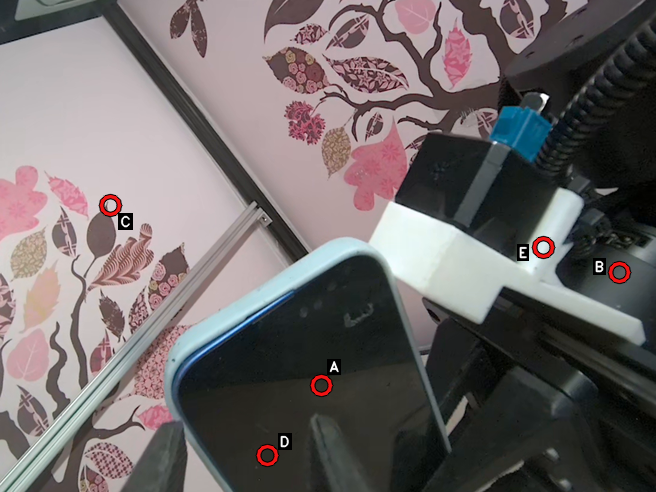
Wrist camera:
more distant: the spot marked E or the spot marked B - The spot marked B
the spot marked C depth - 66.2 cm
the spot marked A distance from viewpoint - 12.9 cm
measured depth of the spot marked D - 12.6 cm
